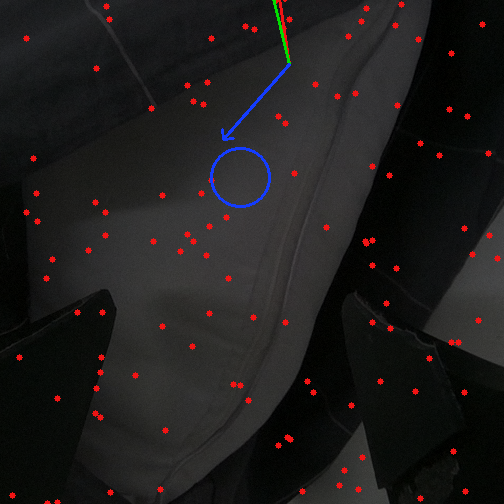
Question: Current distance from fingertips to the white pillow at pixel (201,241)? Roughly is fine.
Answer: 0.03 metres

